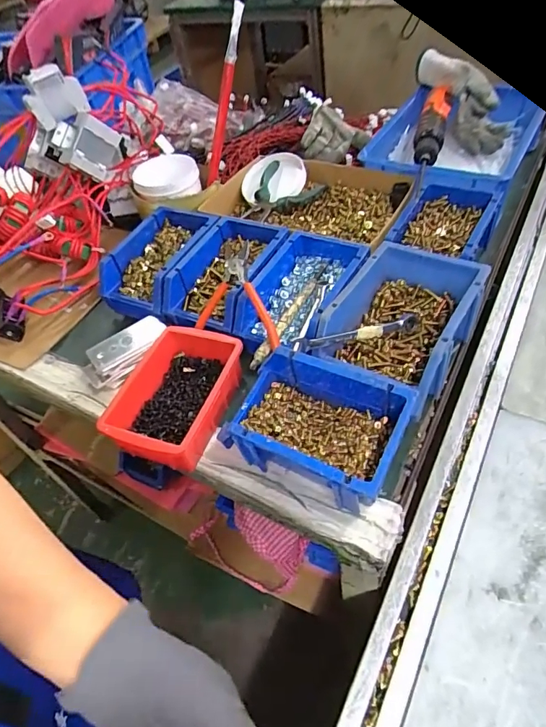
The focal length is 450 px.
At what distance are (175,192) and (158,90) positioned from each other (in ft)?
1.378

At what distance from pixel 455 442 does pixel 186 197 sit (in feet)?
1.568

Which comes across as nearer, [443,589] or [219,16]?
[443,589]

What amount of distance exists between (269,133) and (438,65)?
29.8 centimetres

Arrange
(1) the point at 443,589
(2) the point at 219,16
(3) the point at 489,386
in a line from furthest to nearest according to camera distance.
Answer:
1. (2) the point at 219,16
2. (3) the point at 489,386
3. (1) the point at 443,589

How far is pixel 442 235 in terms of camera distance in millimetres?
554

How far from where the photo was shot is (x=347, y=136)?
2.334 ft

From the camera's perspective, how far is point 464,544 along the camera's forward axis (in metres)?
0.395

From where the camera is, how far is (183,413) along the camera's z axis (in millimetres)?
470

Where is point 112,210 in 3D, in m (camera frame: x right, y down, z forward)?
(-0.262, -0.249, 0.732)

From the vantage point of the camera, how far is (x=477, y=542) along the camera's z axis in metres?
0.394

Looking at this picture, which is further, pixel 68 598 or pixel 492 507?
pixel 492 507

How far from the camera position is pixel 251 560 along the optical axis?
28.65 inches

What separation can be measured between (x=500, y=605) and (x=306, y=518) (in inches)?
6.66

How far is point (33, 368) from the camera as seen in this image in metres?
0.555

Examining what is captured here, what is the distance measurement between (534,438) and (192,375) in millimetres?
359

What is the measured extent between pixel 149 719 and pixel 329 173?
649mm

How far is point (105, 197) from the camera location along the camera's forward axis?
0.688 m

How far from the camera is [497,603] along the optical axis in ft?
1.196

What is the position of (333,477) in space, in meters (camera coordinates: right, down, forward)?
(0.047, 0.089, 0.349)

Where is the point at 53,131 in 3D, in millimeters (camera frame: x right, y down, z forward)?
(-319, -338, 652)

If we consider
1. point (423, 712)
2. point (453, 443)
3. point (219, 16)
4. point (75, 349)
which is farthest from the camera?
point (219, 16)

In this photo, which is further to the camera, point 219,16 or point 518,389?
point 219,16
